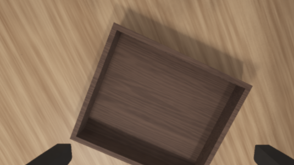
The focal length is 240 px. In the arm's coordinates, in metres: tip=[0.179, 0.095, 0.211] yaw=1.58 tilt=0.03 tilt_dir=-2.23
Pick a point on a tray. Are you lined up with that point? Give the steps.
Tray: pixel (157, 108)
Spot straight below the gripper: (161, 103)
Error right in the picture ≈ -0.004 m
Error up in the picture ≈ -0.006 m
Picture right, in the arm's axes = (cos(yaw), sin(yaw)) = (cos(1.58), sin(1.58)) = (-0.009, 1.000)
Picture up, in the arm's axes = (-sin(yaw), cos(yaw)) = (-1.000, -0.009)
Move = error right × picture right + error up × picture up = -0.004 × (-0.009, 1.000) + (-0.006) × (-1.000, -0.009) = (0.006, -0.004) m
Target = tip + move = (0.179, 0.095) + (0.006, -0.004) = (0.185, 0.091) m
Length of the move = √(0.006² + (-0.004)²) = 0.007 m
Lined up (within 0.02 m)? 0.007 < 0.02, so yes
